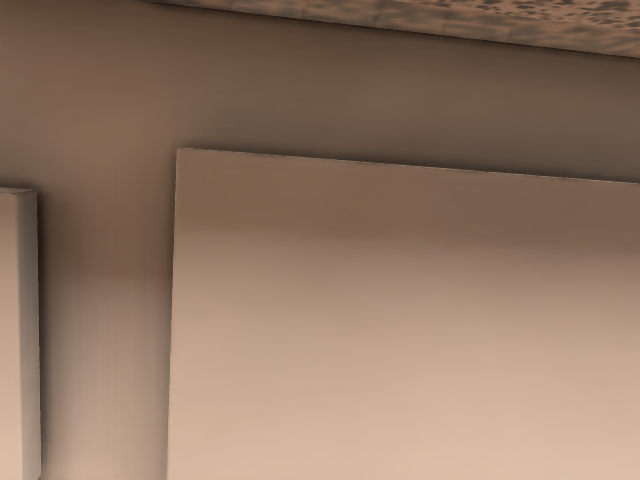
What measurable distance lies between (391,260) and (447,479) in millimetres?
151

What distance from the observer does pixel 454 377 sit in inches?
12.46

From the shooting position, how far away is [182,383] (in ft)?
0.97

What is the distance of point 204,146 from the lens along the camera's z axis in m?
0.31

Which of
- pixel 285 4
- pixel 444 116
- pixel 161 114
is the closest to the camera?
pixel 285 4

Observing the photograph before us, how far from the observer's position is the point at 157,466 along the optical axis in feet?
1.12

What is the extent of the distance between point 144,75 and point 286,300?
153mm

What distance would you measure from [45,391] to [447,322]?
25.4 cm

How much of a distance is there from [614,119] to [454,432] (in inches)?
8.97

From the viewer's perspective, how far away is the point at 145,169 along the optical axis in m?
0.30

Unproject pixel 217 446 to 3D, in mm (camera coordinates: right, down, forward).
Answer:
(-61, 123, 306)

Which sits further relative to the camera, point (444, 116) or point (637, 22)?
point (444, 116)

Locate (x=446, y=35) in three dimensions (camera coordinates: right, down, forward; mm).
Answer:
(78, -125, 314)

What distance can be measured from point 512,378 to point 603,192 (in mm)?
126

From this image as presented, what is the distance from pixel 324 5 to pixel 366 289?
0.16 m

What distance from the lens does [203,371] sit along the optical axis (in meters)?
0.30

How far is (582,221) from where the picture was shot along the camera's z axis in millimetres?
308

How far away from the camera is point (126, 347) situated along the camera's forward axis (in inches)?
12.74

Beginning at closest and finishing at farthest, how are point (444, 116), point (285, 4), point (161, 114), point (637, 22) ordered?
1. point (637, 22)
2. point (285, 4)
3. point (161, 114)
4. point (444, 116)

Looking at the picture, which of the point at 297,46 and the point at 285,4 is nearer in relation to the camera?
the point at 285,4

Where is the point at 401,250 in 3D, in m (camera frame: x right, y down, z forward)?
(0.047, 0.006, 0.297)

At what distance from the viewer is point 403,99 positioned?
317mm

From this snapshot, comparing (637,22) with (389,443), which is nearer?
(637,22)
